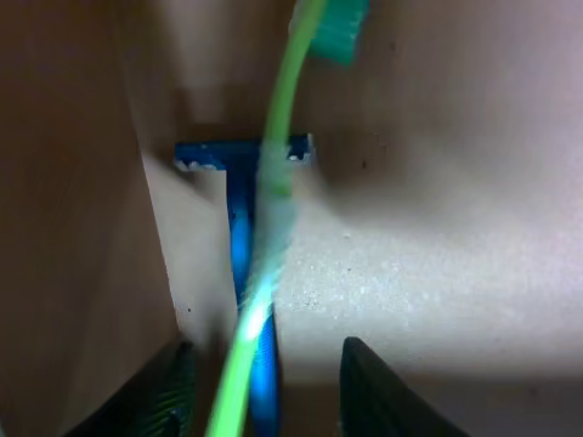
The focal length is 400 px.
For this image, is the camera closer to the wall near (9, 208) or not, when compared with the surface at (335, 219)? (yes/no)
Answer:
Yes.
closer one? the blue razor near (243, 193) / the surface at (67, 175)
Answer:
The surface at (67, 175).
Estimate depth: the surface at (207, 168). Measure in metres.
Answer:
0.118 metres.
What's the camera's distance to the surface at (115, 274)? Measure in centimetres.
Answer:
10.5 centimetres.
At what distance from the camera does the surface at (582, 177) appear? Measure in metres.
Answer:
0.126 metres.
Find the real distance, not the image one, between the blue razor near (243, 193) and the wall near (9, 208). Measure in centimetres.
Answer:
6.1 centimetres.
